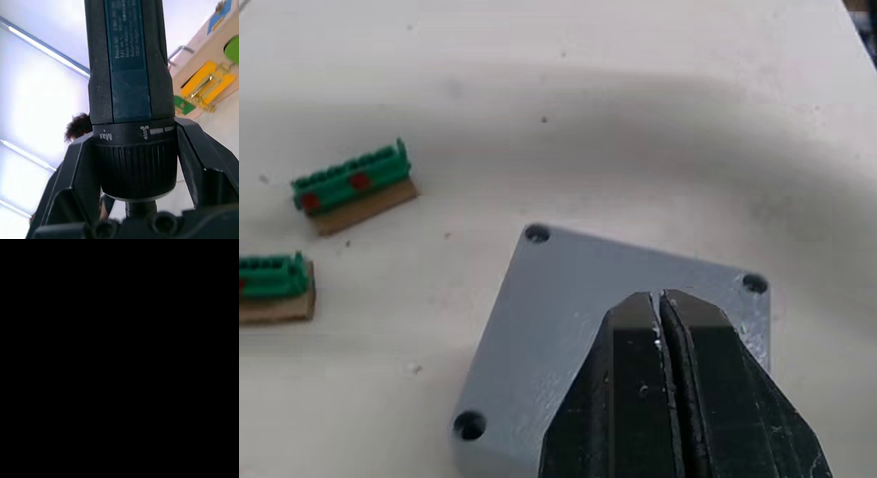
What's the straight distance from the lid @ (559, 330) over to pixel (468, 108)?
Around 0.176 metres.
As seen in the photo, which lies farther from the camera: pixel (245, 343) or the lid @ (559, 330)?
Pixel (245, 343).
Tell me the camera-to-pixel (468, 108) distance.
Around 0.298 metres.
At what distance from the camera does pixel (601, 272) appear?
Around 0.161 metres.
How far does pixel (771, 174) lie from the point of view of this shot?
Around 0.283 metres.
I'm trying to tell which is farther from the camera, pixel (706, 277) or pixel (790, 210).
Pixel (790, 210).
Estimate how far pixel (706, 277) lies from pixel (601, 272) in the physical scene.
Around 0.030 metres.
